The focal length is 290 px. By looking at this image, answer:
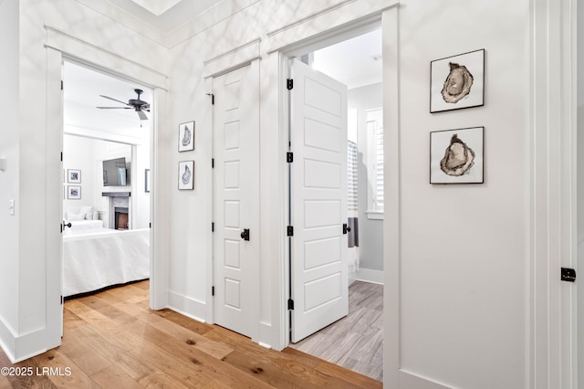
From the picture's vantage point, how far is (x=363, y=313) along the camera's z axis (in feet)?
10.2

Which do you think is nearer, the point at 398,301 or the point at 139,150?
the point at 398,301

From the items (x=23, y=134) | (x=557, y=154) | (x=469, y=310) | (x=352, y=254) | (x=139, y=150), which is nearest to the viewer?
(x=557, y=154)

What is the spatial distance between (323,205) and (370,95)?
97.9 inches

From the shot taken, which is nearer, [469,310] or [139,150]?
[469,310]

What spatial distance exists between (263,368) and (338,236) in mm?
1362

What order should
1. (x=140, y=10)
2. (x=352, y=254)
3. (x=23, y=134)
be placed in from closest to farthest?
(x=23, y=134)
(x=140, y=10)
(x=352, y=254)

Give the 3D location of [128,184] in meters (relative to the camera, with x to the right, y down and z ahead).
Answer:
(-3.46, -0.20, 6.05)

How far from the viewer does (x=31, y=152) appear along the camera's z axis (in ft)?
7.33

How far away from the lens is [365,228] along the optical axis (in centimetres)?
442

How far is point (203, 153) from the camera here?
2877 mm

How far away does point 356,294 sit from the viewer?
12.3 feet

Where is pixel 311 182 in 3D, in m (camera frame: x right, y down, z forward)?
(0.18, -0.11, 2.59)

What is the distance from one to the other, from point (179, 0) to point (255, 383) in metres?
3.31

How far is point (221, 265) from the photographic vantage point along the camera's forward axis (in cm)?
273

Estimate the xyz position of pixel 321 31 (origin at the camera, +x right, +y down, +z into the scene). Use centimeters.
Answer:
(21, -118, 207)

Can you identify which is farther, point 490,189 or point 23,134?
point 23,134

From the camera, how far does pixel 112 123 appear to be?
568cm

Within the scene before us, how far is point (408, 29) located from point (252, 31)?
135cm

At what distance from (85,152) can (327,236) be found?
703 centimetres

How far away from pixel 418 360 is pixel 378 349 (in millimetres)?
678

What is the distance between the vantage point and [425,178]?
5.57ft

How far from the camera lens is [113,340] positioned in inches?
95.8
